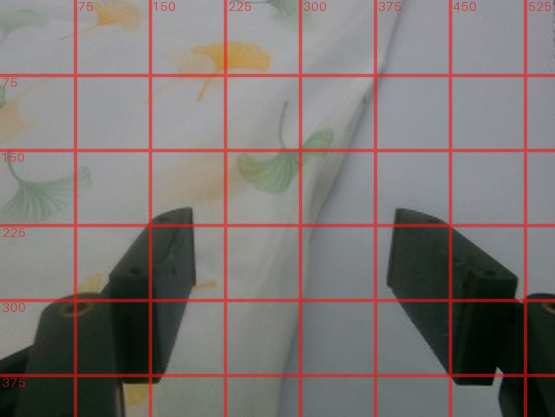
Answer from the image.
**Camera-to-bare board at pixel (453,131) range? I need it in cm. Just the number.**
20.7

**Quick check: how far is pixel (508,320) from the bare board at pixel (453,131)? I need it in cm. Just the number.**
15.7

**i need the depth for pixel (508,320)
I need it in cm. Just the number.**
7.2

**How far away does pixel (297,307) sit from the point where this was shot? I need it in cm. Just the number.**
15.3

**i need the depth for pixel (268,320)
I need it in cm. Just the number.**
15.0

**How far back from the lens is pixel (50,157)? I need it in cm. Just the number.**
20.2

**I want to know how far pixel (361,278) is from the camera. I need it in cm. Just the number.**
16.0

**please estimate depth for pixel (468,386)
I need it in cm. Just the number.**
13.6

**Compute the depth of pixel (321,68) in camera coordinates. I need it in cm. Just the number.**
24.0

